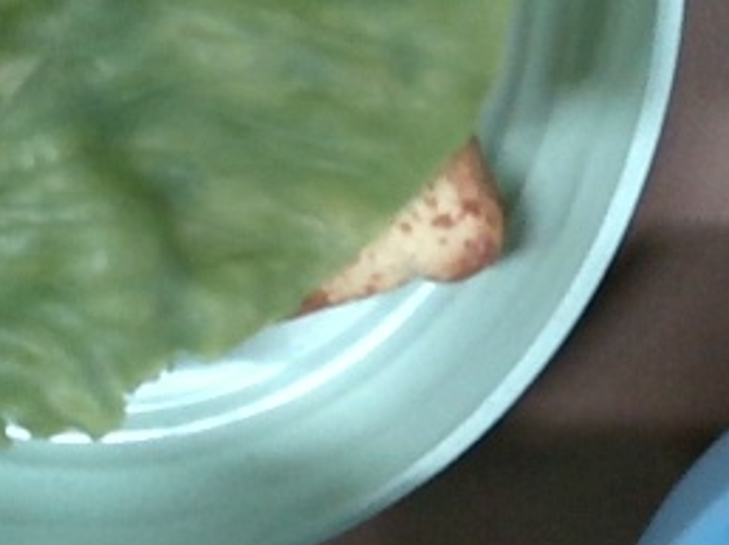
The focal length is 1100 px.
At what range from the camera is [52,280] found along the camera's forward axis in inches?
5.87

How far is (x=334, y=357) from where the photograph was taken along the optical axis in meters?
0.18

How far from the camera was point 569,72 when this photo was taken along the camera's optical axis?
0.16m

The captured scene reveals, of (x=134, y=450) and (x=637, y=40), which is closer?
(x=637, y=40)

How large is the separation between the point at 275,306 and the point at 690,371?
73mm

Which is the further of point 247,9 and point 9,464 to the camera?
point 9,464

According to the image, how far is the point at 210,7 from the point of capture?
0.14 meters

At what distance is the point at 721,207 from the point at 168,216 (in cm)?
8.7

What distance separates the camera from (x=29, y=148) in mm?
144

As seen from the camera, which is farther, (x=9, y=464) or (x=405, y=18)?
(x=9, y=464)

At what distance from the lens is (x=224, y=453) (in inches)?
7.44

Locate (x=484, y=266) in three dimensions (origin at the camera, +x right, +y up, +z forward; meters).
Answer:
(0.018, 0.001, 0.160)

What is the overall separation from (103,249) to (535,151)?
64 millimetres

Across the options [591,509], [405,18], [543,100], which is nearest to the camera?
[405,18]

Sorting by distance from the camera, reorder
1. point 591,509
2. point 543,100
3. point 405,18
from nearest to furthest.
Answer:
point 405,18
point 543,100
point 591,509

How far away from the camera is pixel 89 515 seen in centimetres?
19.0

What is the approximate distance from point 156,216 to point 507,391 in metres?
0.06

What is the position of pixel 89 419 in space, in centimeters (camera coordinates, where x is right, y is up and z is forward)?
(-3.7, -2.0, 15.5)

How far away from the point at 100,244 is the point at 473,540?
0.09 meters

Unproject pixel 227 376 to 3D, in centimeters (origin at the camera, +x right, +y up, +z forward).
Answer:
(-2.3, -1.8, 19.1)

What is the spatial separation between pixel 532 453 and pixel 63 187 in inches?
3.65

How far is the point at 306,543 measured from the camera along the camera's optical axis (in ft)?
0.56

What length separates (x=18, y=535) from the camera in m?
0.19
